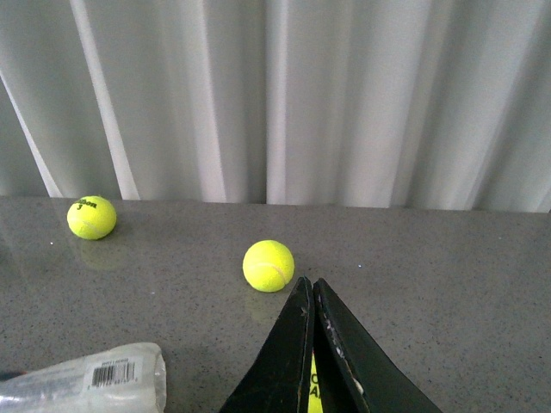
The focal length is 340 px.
how far away is the plain ball @ x=268, y=266 from the printed ball @ x=91, y=218
[millimeters] Answer in JSON. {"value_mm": 296}
Checking: how far is the plain ball @ x=268, y=266 from my camera right now, in millimeters? Answer in JSON. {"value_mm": 429}
Which one is more in the foreground, the spot at pixel x=117, y=386 or the printed ball @ x=91, y=218? Answer in JSON. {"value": "spot at pixel x=117, y=386"}
Depth reading at the spot at pixel x=312, y=317, in millimeters? Answer in JSON. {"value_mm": 83}
Is the spot at pixel x=190, y=80 nearer to the camera than the spot at pixel x=485, y=292, or the other way round? Answer in JSON. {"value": "spot at pixel x=485, y=292"}
